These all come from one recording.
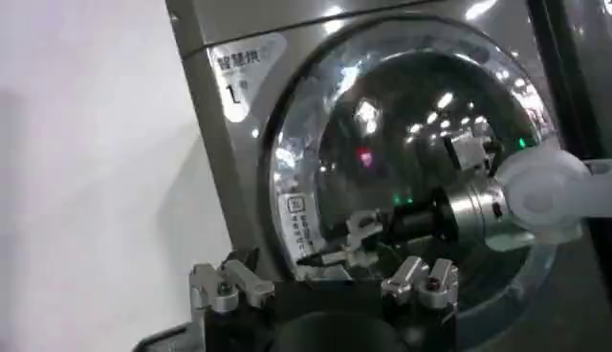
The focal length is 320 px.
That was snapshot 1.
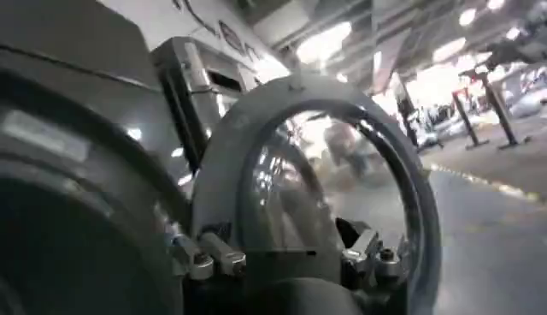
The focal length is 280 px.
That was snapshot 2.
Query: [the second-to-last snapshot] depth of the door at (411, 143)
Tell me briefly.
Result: Around 58.7 cm.
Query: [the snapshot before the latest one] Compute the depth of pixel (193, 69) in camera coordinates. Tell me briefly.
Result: 50.3 cm.
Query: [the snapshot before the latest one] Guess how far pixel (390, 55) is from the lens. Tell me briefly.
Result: Estimated at 54.5 cm.
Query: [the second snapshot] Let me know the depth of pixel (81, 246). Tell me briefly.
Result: It's 27.5 cm away.
